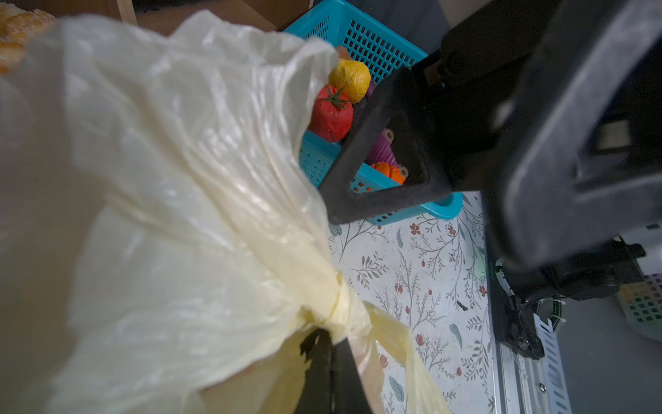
Give the 3D coordinates of the lemon relative to the camera origin, in meters, with the axis convention x forward, y left, z up.
(0.338, -0.029, 0.175)

